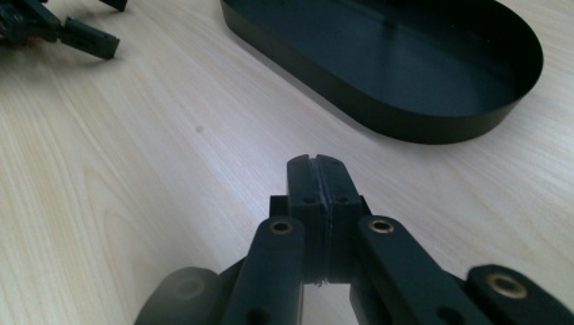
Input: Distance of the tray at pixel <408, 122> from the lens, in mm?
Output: ~190 mm.
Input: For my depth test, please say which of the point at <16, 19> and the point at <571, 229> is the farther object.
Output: The point at <16, 19>.
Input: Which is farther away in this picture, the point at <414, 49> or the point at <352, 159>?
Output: The point at <414, 49>.
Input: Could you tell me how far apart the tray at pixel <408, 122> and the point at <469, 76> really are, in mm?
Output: ~91 mm.
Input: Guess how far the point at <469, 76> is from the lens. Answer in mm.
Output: ~233 mm.
